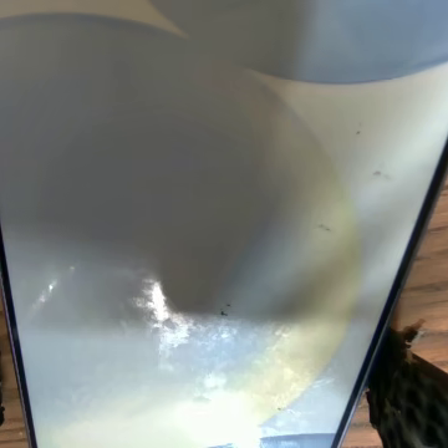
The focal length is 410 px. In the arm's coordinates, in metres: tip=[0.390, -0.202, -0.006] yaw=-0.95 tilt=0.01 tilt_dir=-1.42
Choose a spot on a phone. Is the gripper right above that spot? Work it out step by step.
Phone: pixel (217, 137)
Where the gripper would land: (168, 367)
Gap right in the picture ≈ 0.008 m
Gap up in the picture ≈ 0.057 m
Picture right, in the arm's axes = (cos(yaw), sin(yaw)) = (cos(-0.95), sin(-0.95)) = (0.582, -0.813)
Picture up, in the arm's axes = (-sin(yaw), cos(yaw)) = (0.813, 0.582)
Move = gap right × picture right + gap up × picture up = 0.008 × (0.582, -0.813) + 0.057 × (0.813, 0.582) = (0.051, 0.027) m
Goal = tip + move = (0.390, -0.202) + (0.051, 0.027) = (0.441, -0.175) m
Length of the move = √(0.051² + 0.027²) = 0.058 m
Lined up (within 0.02 m)? 0.058 ≥ 0.02, so no
